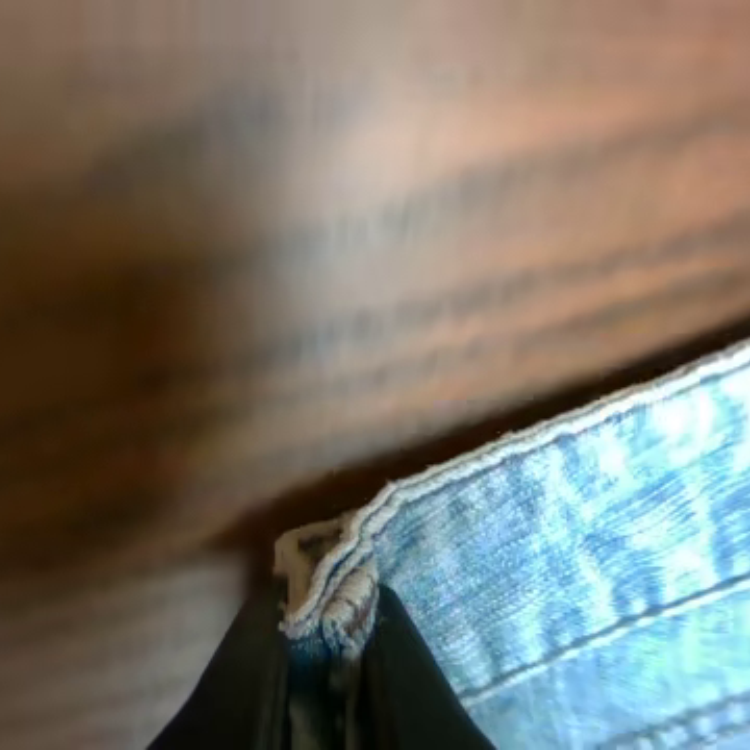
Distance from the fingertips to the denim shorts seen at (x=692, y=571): 2.9 inches.
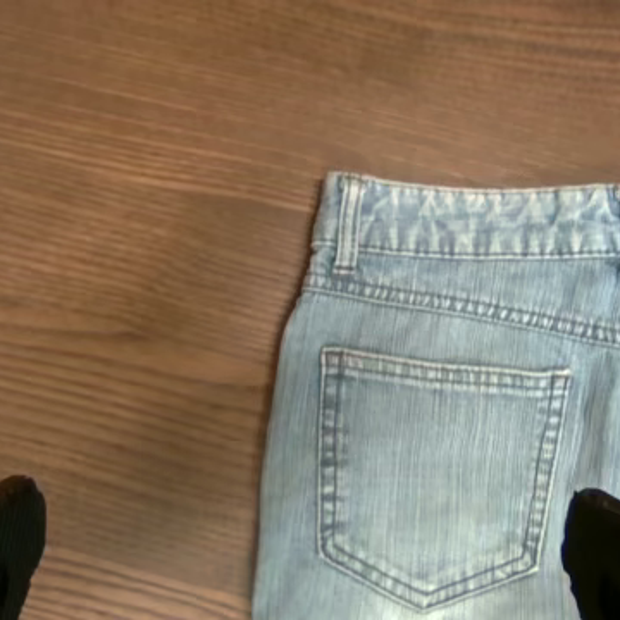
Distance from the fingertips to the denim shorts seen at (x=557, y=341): 10.1 inches.
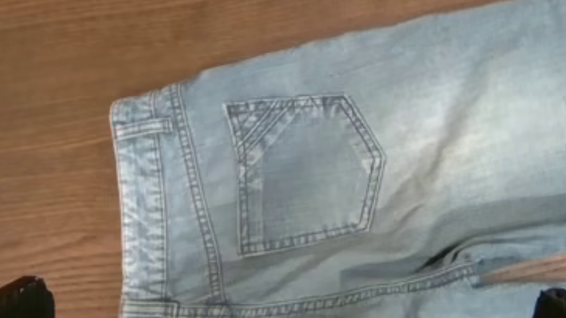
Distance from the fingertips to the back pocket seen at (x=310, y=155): 13.5 inches.
